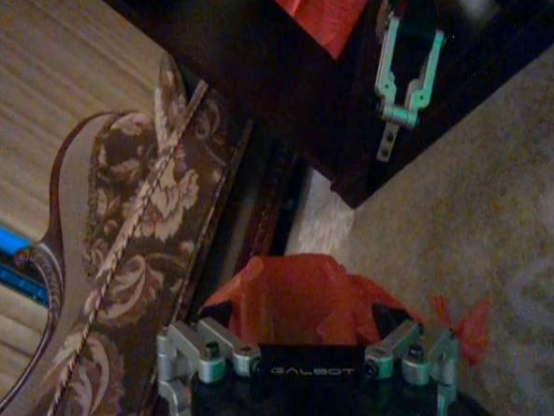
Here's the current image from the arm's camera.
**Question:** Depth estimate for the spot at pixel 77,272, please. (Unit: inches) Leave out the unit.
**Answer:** 60.8

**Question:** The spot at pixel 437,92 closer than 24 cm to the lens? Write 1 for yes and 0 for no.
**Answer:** 0

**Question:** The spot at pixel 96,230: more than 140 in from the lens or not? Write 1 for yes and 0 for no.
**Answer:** 0

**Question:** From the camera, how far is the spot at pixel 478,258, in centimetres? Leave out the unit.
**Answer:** 38.3

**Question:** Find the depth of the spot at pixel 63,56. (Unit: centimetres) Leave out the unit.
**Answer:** 257.9

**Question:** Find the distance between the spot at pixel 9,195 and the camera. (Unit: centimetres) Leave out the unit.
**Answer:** 207.3

